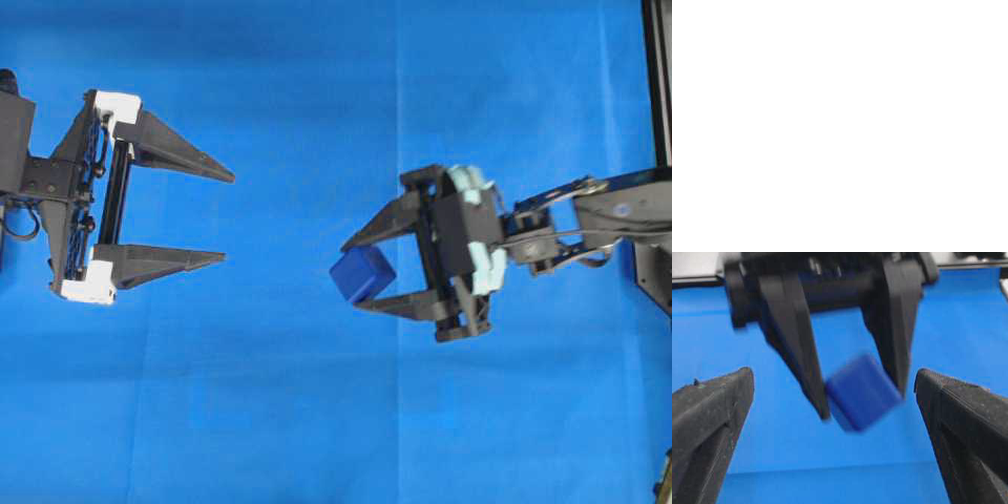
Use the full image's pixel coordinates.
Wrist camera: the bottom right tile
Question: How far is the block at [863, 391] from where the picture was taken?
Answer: 217 mm

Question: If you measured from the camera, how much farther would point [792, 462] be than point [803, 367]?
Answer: 264 mm

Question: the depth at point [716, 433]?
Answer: 142 mm

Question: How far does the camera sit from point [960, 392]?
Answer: 130 mm

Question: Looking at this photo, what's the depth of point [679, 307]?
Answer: 655 mm

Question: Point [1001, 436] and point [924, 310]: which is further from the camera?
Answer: Point [924, 310]

